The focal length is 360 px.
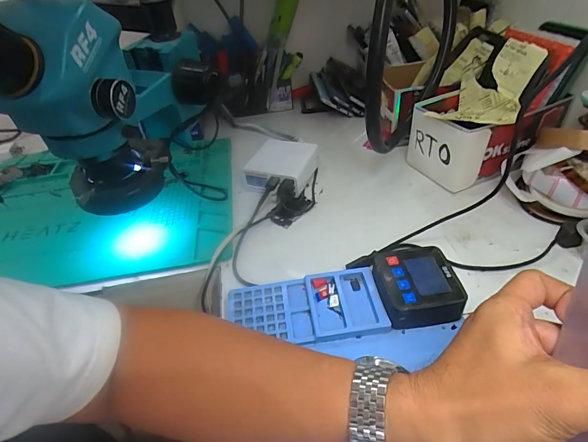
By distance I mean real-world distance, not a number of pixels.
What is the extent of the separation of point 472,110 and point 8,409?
563 millimetres

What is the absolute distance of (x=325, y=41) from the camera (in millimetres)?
792

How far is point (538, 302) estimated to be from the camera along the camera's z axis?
0.785 feet

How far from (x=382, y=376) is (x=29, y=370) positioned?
21.6 centimetres

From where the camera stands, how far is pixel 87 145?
0.342m

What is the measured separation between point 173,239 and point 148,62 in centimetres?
22.4

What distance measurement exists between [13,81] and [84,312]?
173 millimetres

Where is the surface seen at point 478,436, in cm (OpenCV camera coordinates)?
(9.3, 10.9, 18.6)

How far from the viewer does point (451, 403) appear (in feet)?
0.649

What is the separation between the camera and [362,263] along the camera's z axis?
387 mm

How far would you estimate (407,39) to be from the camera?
579mm

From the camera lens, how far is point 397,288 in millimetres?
333

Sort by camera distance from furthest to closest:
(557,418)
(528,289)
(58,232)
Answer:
(58,232) → (528,289) → (557,418)

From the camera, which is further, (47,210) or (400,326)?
(47,210)

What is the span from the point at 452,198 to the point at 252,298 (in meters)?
0.300

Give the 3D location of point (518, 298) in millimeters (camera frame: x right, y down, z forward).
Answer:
(141, 48, 229)

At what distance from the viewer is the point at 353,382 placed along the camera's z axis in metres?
0.227

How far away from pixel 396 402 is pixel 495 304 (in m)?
0.086

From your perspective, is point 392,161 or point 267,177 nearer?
point 267,177

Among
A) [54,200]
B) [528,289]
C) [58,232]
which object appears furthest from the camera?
[54,200]

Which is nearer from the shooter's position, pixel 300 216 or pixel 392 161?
pixel 300 216

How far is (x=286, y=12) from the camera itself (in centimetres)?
66.4

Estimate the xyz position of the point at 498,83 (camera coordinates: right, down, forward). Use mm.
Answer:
(255, -172, 448)
